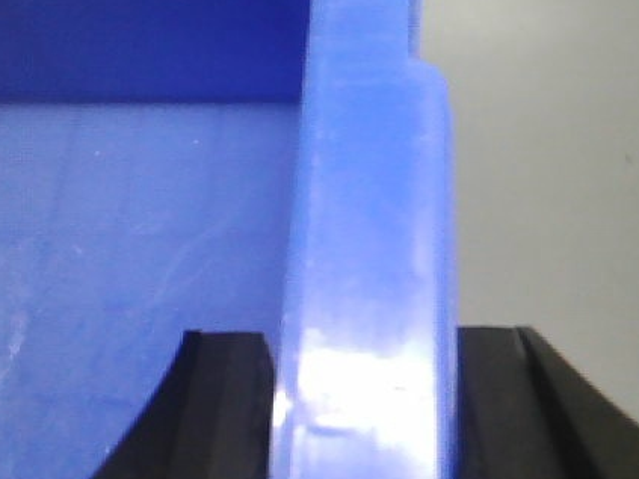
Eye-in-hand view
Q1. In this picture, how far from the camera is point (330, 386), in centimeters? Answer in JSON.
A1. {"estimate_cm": 9.0}

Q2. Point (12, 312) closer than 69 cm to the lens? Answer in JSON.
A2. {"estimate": true}

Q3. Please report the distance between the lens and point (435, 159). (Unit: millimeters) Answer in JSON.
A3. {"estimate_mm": 101}

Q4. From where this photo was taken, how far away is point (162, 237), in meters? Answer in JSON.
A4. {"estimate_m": 0.289}

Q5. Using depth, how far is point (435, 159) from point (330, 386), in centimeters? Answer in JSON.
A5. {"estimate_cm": 3.4}

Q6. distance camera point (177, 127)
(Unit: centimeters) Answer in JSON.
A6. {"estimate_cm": 30.4}

